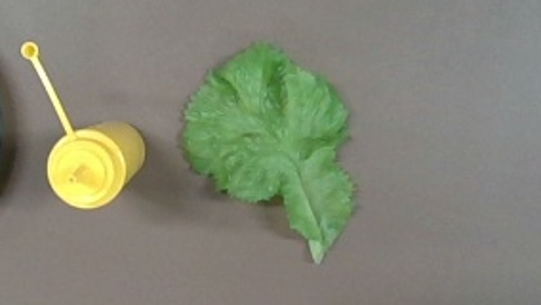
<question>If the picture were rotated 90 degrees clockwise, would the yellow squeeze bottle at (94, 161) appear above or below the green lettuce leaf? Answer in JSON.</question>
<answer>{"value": "above"}</answer>
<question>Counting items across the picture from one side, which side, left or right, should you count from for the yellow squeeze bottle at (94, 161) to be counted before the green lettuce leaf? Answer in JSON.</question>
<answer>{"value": "left"}</answer>
